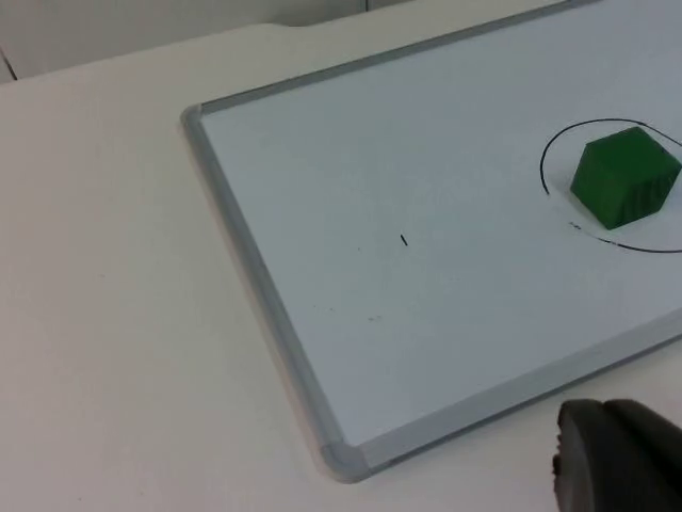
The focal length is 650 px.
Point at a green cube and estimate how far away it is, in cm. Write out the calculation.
Location: (623, 177)
Edges: (590, 142), (658, 210)
Apparent size = sqrt((658 - 590)^2 + (210 - 142)^2) = 96 px
True size: about 7.6 cm
Depth = focal length * true size / apparent size = 650 * 7.6 / 96 = 51.5 cm
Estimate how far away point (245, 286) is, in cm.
48.0
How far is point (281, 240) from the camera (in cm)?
50.6
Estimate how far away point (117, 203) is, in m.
0.54
